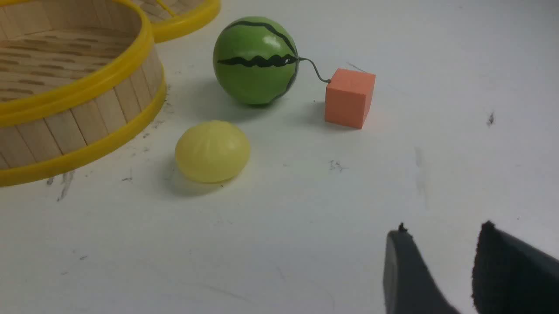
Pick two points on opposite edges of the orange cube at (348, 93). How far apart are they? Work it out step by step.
True span: about 5.0 cm
Edges: (343, 125), (353, 70)
Span in pixels = sqrt((353 - 343)^2 + (125 - 70)^2) = 56 px
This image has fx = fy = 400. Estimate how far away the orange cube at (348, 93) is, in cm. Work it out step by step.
Distance from the camera = focal length * true span / span in pixels = 400 * 5.0 / 56 = 35.7 cm
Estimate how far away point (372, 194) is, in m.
0.30
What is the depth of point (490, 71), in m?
0.41
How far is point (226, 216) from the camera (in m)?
0.29
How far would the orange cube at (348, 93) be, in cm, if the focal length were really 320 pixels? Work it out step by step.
Distance from the camera = focal length * true span / span in pixels = 320 * 5.0 / 56 = 28.6 cm
